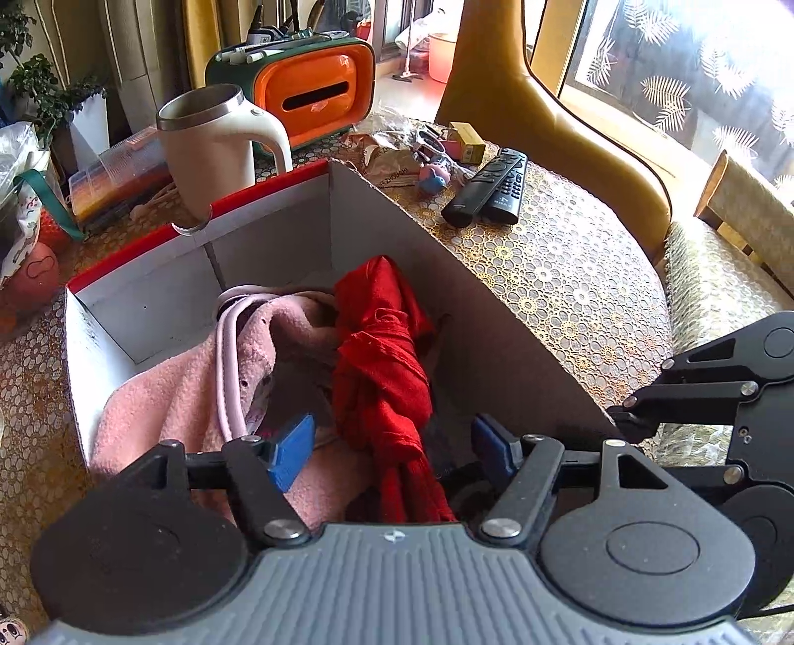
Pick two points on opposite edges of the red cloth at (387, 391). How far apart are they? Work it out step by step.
Actual span ≈ 4.5 cm
Edge pixels: (332, 398), (429, 387)
Span in pixels = sqrt((429 - 332)^2 + (398 - 387)^2) = 98 px
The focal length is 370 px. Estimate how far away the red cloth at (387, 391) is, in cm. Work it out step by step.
Distance from the camera = focal length * actual span / span in pixels = 370 * 4.5 / 98 = 17.0 cm
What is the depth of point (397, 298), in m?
0.194
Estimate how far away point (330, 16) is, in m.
1.325
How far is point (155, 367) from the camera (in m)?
0.161
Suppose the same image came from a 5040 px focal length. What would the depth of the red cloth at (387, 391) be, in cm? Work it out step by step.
Distance from the camera = focal length * actual span / span in pixels = 5040 * 4.5 / 98 = 231.4 cm
